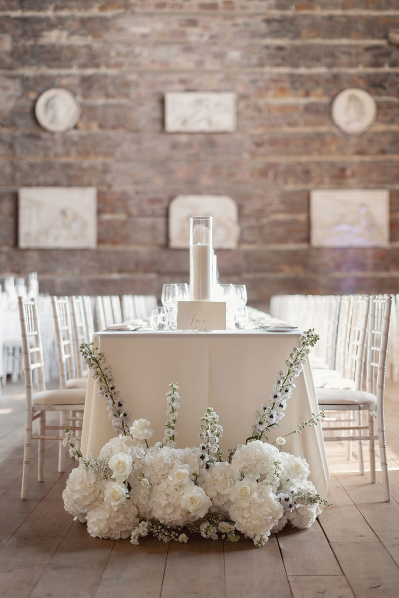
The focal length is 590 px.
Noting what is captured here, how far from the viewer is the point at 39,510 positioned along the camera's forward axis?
2449mm

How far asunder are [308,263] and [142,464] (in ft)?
18.8

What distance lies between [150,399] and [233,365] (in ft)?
1.17

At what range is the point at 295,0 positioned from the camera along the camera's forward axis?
24.7 ft

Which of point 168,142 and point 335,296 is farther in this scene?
point 168,142

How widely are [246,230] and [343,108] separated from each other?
198 centimetres

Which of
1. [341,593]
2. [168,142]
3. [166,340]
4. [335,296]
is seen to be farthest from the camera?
[168,142]

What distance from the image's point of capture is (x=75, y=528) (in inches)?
88.6

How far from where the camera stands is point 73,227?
7.51 m

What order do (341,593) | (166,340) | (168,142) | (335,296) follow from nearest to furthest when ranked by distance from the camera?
(341,593) → (166,340) → (335,296) → (168,142)

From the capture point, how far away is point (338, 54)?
7.57 m

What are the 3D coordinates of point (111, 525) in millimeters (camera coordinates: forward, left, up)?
(2096, 312, -806)

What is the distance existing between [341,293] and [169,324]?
524cm

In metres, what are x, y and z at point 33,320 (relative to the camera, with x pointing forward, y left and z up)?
(2.86, 0.81, -0.10)

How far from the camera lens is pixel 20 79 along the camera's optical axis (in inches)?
297

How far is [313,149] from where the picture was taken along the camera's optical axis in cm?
752

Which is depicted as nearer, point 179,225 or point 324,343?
point 324,343

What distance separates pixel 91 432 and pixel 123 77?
20.4 feet

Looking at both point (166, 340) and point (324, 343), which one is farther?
point (324, 343)

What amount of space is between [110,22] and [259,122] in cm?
231

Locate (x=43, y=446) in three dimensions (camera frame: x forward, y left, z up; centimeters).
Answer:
(291, 77, -73)

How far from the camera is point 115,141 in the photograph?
748cm

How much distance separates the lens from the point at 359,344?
2963 millimetres
